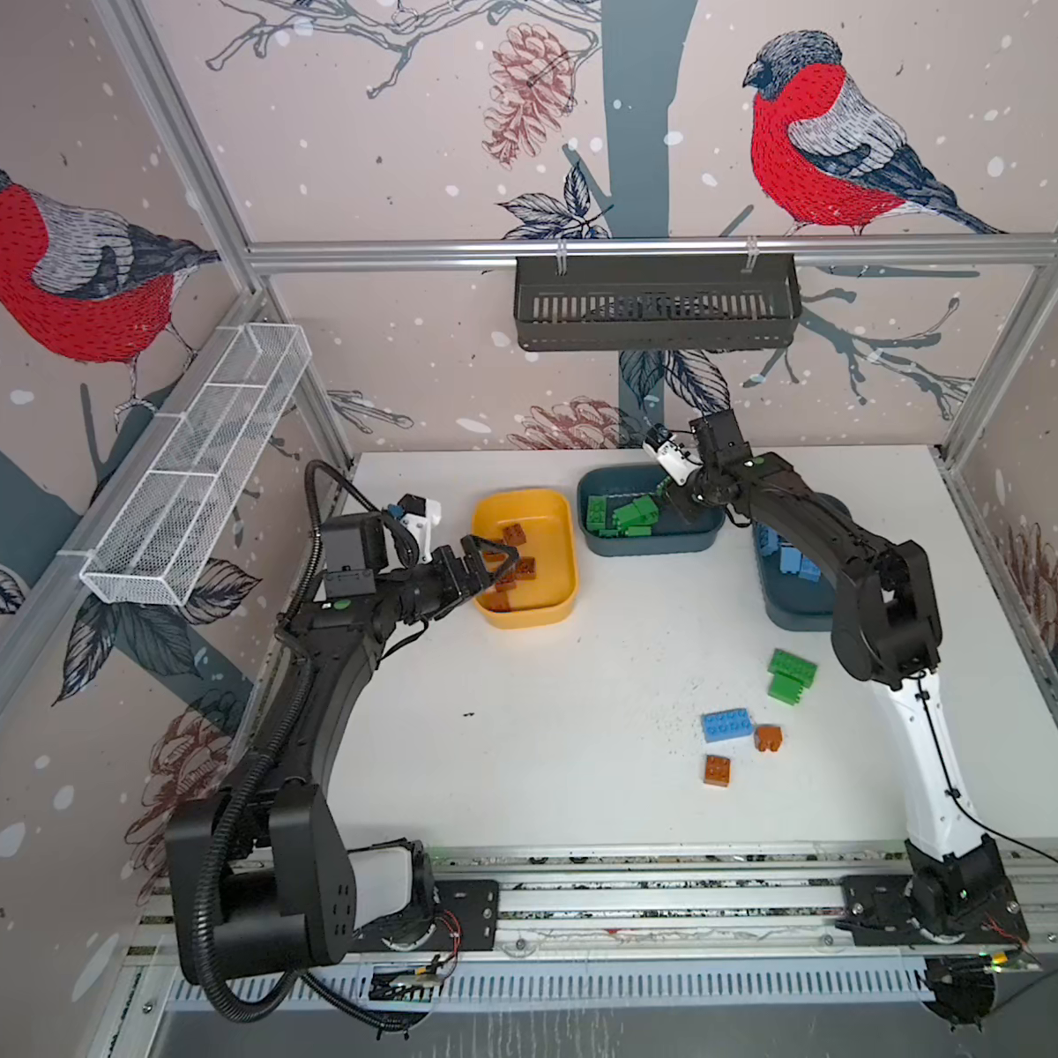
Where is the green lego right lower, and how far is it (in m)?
(784, 689), 0.926 m
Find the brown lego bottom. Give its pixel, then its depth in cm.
(718, 770), 84.0 cm
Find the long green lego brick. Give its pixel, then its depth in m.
(597, 504), 1.144 m
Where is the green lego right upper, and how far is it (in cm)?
(791, 666), 94.2 cm
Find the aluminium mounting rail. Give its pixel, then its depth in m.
(655, 906), 0.763 m
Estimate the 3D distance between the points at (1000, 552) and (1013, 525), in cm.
6.3
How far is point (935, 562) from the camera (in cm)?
108.2
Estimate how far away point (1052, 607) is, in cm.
99.9
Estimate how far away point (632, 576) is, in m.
1.079
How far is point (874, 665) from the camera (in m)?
0.637
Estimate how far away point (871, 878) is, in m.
0.767
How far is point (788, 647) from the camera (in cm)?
96.7
